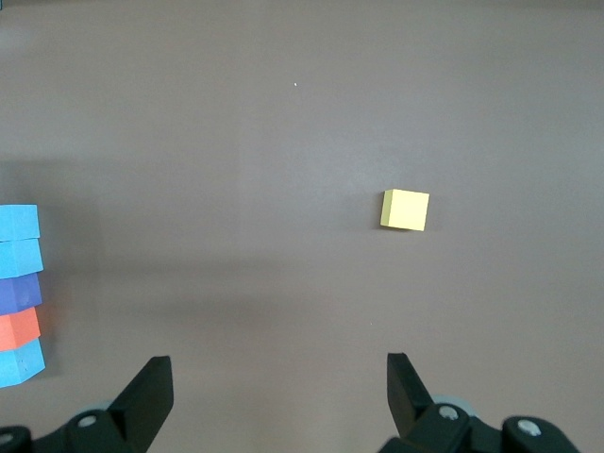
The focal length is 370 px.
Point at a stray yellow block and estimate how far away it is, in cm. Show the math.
Location: (406, 208)
Edges: (402, 227), (407, 191)
Span in the image = √((407 - 402)² + (227 - 191)²) = 36 px
Actual span ≈ 6.0 cm
Distance = focal length · actual span / span in the image = 370 · 6.0 / 36 = 61.7 cm
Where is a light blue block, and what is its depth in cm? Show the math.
Location: (20, 255)
Edges: (18, 241), (22, 275)
Span in the image = √((22 - 18)² + (275 - 241)²) = 34 px
Actual span ≈ 5.6 cm
Distance = focal length · actual span / span in the image = 370 · 5.6 / 34 = 60.9 cm
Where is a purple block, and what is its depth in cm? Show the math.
Location: (20, 293)
Edges: (15, 277), (21, 310)
Span in the image = √((21 - 15)² + (310 - 277)²) = 34 px
Actual span ≈ 5.7 cm
Distance = focal length · actual span / span in the image = 370 · 5.7 / 34 = 62.0 cm
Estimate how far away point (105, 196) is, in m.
0.65
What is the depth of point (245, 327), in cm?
66.7
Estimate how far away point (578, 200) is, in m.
0.66
